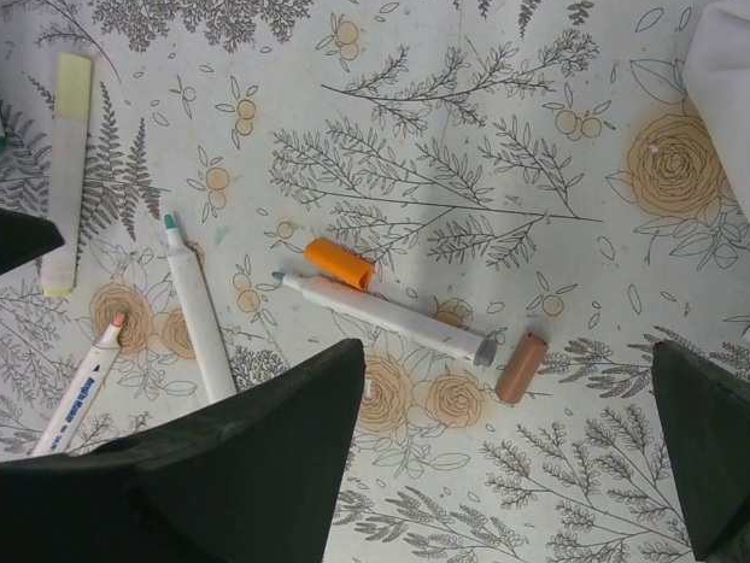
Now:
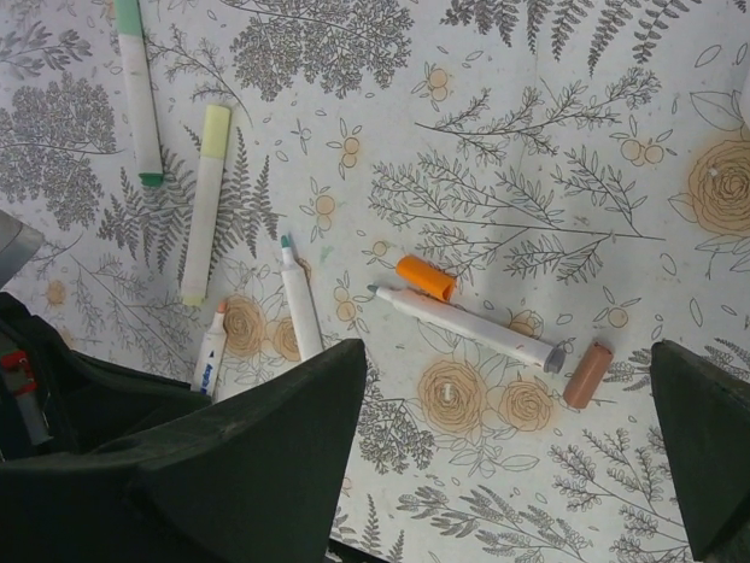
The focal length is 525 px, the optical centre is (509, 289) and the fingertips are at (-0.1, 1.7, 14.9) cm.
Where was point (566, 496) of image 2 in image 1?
[500, 493]
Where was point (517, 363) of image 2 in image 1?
[445, 356]
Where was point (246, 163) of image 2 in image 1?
[115, 126]
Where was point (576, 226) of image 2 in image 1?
[507, 205]
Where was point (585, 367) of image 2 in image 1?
[519, 359]
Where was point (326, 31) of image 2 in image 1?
out of view
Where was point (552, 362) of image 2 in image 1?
[483, 354]
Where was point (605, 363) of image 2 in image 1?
[540, 354]
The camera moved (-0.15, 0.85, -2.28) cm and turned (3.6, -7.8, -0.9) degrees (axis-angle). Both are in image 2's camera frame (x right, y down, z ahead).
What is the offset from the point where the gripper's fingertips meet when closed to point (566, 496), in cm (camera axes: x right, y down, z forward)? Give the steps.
Match in image 1: (500, 493)
Lens distortion: small
Without the rotation = (500, 493) rotated by (-3.6, 7.8, 0.9) degrees = (569, 534)
Shift in y = 534 - 496 = 38 px
Pixels from centre = 534 - 289 = 245 px
Depth = (focal length × move down - pixels from centre × move ahead) / shift = (525 × 0.85 - 245 × (-2.28)) / 38 = (446.25 - (-558.6)) / 38 = 1004.85 / 38 = 26.4 cm
Right of the camera = (x - centre x) × depth / focal length = (566 - 509) × 26.4 / 525 = 2.9 cm
Down from the camera = (y - centre y) × depth / focal length = (496 - 289) × 26.4 / 525 = 10.4 cm
From the fingertips = (right, down, depth) - fingertips = (2.9, 10.4, 26.4) - (-0.1, 1.7, 14.9) = (3.0, 8.7, 11.5) cm
Between the fingers? no
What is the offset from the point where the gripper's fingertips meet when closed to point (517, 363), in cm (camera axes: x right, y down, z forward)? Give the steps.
Match in image 1: (445, 356)
Lens distortion: small
Without the rotation = (445, 356) rotated by (-3.6, 7.8, 0.9) degrees = (515, 389)
Shift in y = 389 - 363 = 26 px
Pixels from centre = 389 - 289 = 100 px
Depth = (focal length × move down - pixels from centre × move ahead) / shift = (525 × 0.85 - 100 × (-2.28)) / 26 = (446.25 - (-228)) / 26 = 674.25 / 26 = 25.9 cm
Right of the camera = (x - centre x) × depth / focal length = (517 - 509) × 25.9 / 525 = 0.4 cm
Down from the camera = (y - centre y) × depth / focal length = (363 - 289) × 25.9 / 525 = 3.7 cm
From the fingertips = (right, down, depth) - fingertips = (0.4, 3.7, 25.9) - (-0.1, 1.7, 14.9) = (0.5, 2.0, 11.0) cm
Between the fingers? no
